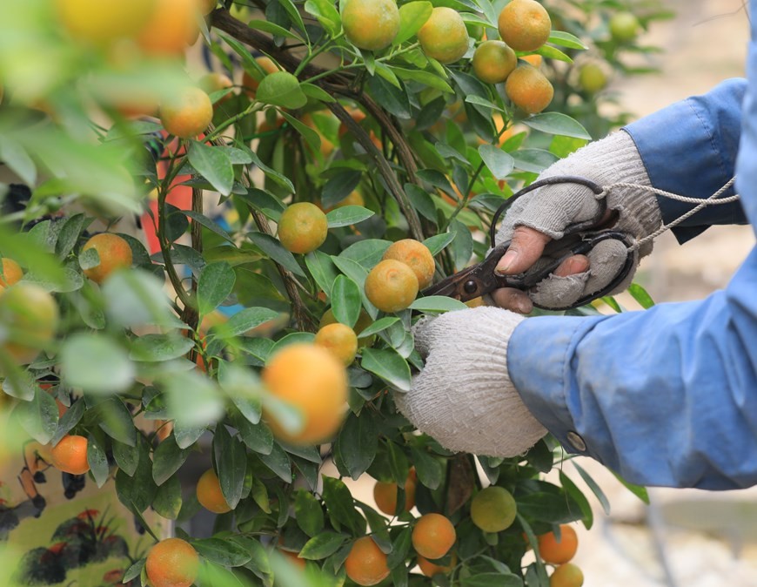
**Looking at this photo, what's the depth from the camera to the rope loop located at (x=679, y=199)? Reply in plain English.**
Along the camera's viewing axis, the rope loop located at (x=679, y=199) is 114.6 centimeters out.

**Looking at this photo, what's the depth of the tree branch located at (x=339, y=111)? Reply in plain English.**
Along the camera's viewing axis, the tree branch located at (x=339, y=111) is 114.3 centimeters out.

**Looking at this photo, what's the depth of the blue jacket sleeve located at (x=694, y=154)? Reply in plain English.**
Along the camera's viewing axis, the blue jacket sleeve located at (x=694, y=154) is 117.1 centimeters out.

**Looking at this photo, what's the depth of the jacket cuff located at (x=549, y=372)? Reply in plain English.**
Along the camera's viewing axis, the jacket cuff located at (x=549, y=372) is 98.3 centimeters out.

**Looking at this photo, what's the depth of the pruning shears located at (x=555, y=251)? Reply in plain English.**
Along the camera's viewing axis, the pruning shears located at (x=555, y=251) is 116.8 centimeters out.

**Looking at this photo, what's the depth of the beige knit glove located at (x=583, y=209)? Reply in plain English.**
Along the camera's viewing axis, the beige knit glove located at (x=583, y=209) is 116.1 centimeters out.

